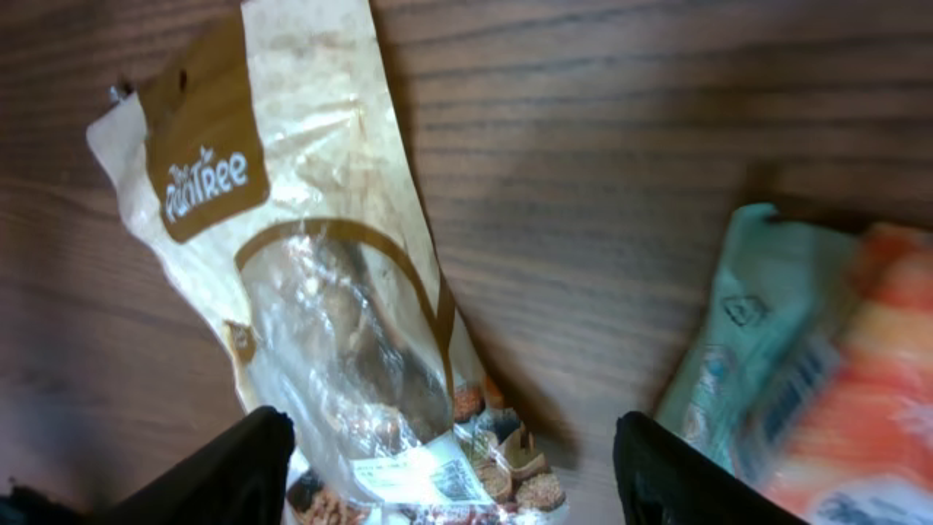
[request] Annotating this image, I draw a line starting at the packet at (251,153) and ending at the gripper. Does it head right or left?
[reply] right
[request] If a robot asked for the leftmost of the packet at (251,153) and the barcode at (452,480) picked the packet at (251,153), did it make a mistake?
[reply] no
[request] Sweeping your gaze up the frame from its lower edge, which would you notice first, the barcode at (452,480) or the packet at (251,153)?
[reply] the barcode
